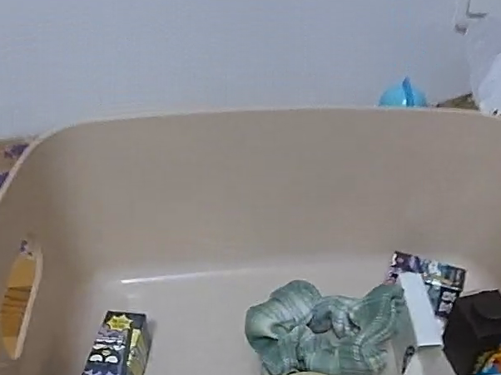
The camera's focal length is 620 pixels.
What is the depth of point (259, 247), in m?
0.401
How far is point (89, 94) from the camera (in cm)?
58.7
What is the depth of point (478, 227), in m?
0.371
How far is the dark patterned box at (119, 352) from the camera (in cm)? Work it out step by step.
True size ≈ 3.3 cm
Edge pixels: (92, 348), (148, 357)
Apparent size = √((148 - 92)² + (357 - 348)²) = 57 px
Depth = focal length · true size / apparent size = 620 · 3.3 / 57 = 35.9 cm
